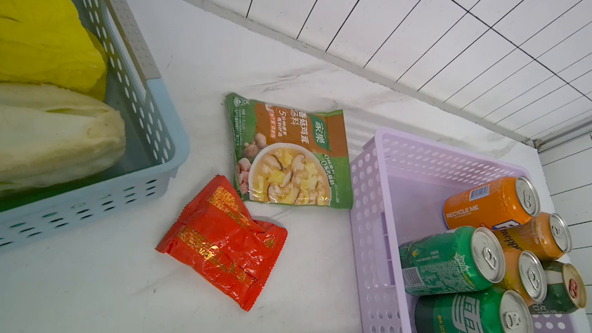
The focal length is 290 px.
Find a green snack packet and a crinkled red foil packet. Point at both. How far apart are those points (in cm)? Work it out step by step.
Green snack packet: pixel (290, 144), depth ≈ 33.6 cm
Crinkled red foil packet: pixel (230, 245), depth ≈ 26.2 cm
Offset in the image plane ≈ 11.0 cm
Depth offset = 33.6 − 26.2 = 7.4 cm
Straight-line distance = √(offset in the image plane² + depth offset²) = √(11.0² + 7.4²) = 13.3 cm
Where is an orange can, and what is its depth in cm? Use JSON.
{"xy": [499, 204], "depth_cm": 37.6}
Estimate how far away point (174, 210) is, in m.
0.27
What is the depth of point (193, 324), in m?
0.25
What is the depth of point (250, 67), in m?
0.36
